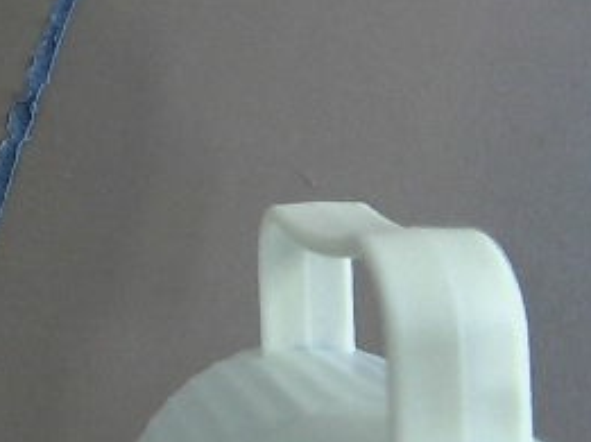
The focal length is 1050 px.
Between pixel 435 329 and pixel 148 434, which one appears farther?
pixel 148 434

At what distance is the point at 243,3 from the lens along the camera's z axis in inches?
14.89

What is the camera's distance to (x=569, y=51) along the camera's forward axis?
42.4cm

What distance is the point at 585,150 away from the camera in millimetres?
432

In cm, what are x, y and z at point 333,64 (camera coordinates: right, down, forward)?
(1.4, -5.8, 39.3)

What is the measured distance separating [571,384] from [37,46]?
0.248m

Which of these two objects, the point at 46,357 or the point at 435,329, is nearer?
the point at 435,329

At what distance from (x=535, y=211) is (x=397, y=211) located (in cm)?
5.7

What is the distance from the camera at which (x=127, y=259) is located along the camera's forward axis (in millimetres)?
376

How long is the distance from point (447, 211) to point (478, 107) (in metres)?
0.042

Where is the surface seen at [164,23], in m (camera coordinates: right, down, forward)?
(-0.046, -0.070, 0.369)

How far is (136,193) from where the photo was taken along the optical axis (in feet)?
1.227

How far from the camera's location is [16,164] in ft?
1.175

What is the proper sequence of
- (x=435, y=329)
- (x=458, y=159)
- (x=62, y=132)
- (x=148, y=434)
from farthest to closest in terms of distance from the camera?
(x=458, y=159), (x=62, y=132), (x=148, y=434), (x=435, y=329)

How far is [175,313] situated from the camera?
0.385 m

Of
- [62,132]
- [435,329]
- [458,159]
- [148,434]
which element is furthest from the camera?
[458,159]

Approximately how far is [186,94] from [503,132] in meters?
0.126

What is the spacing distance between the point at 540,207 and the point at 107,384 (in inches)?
7.09

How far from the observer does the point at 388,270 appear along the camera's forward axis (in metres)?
0.170

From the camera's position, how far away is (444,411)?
16.7 cm

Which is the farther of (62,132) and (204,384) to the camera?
(62,132)

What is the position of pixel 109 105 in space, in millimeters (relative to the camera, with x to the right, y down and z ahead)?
(-65, -41, 367)

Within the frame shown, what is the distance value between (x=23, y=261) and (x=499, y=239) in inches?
7.20
